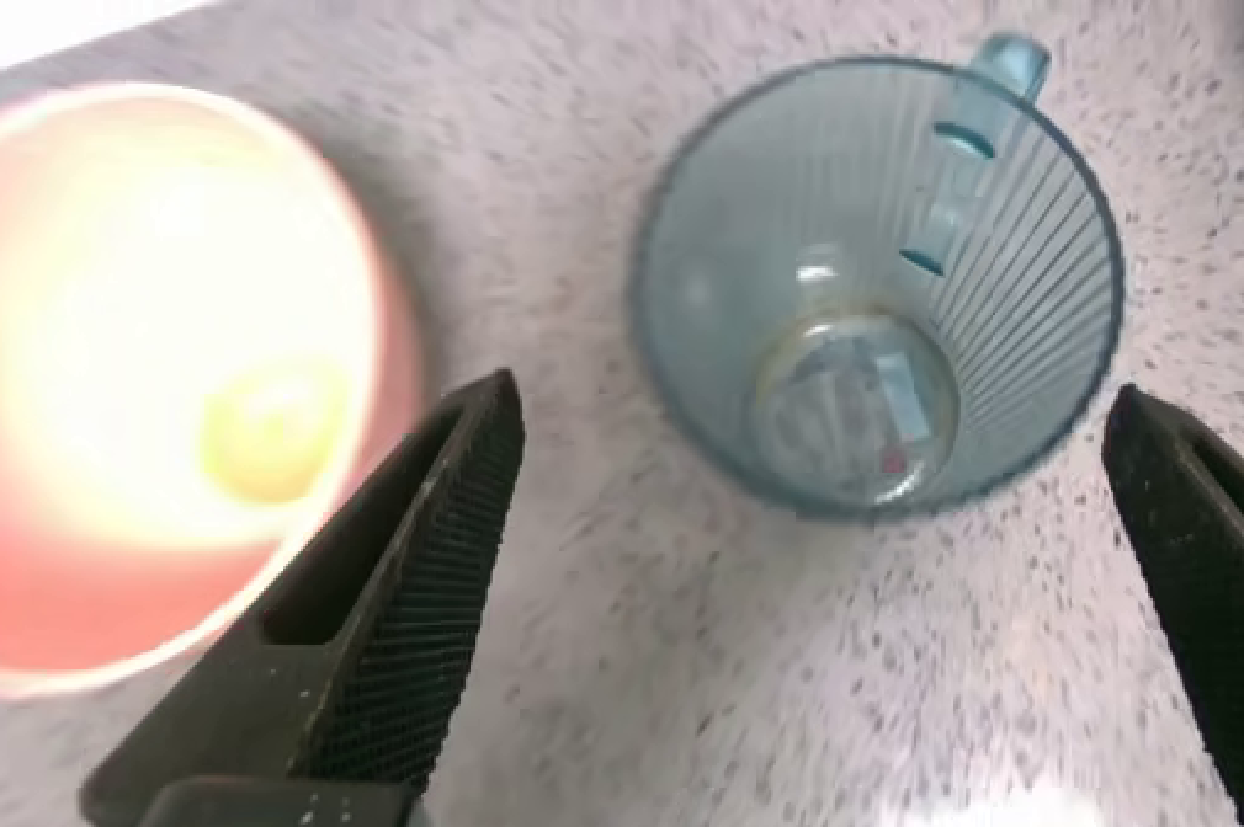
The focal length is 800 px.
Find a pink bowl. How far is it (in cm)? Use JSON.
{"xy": [178, 262], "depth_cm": 23.7}
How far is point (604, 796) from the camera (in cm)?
22.8
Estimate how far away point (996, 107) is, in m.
0.146
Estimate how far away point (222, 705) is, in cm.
6.8
